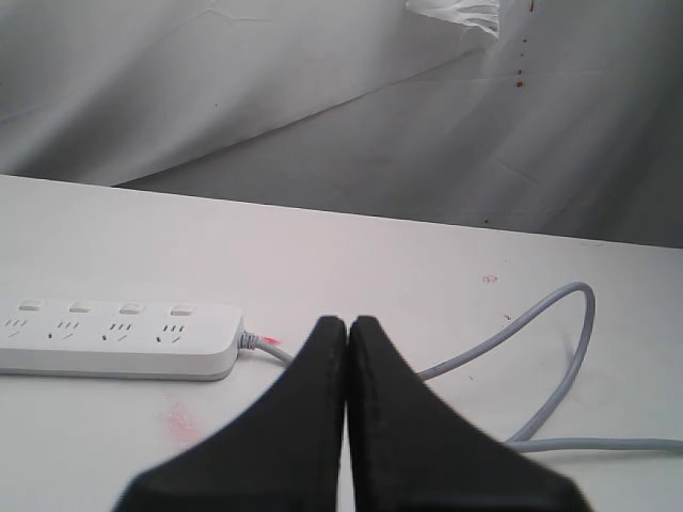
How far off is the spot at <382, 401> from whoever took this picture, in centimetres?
About 7.9 centimetres
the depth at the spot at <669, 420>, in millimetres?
About 391 millimetres
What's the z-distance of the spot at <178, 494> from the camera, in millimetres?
About 51 millimetres
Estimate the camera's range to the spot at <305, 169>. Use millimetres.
About 964 millimetres
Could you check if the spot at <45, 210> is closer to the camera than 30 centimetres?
Nope
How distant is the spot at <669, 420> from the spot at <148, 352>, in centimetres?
About 38.8 centimetres
